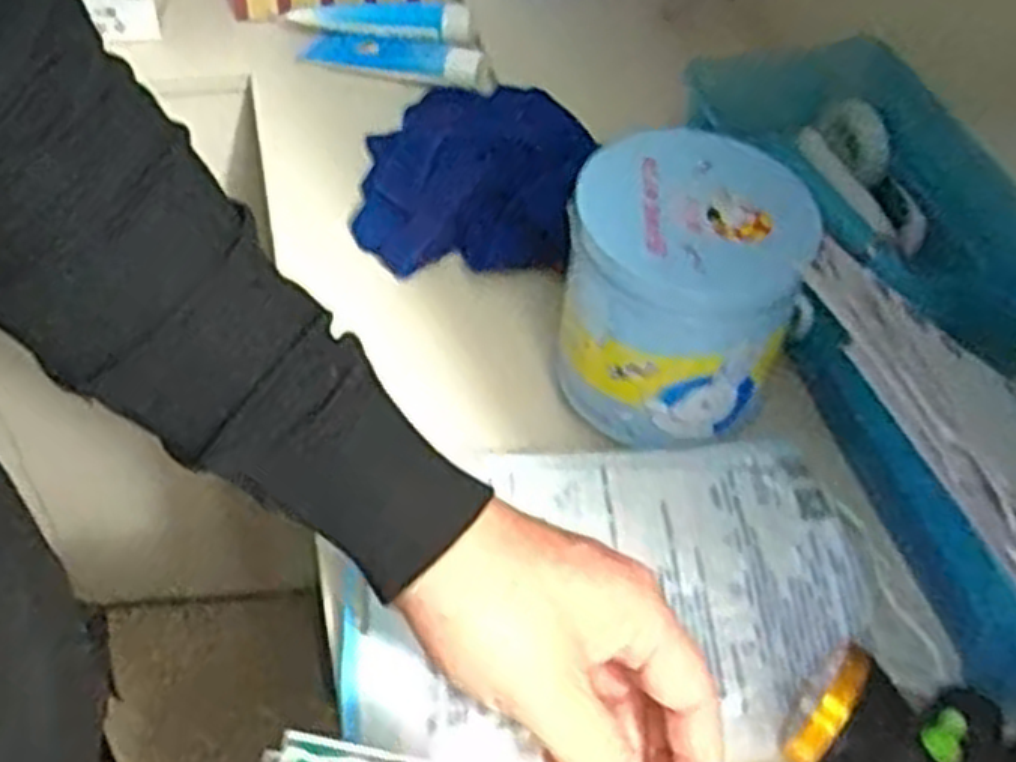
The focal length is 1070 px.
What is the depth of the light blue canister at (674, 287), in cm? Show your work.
Endpoints: (688, 128), (688, 447)
Real size ≈ 15.1 cm
Size in the image = 447 − 128 = 319 px
Depth = focal length × real size / size in the image = 1070 × 15.1 / 319 = 50.6 cm
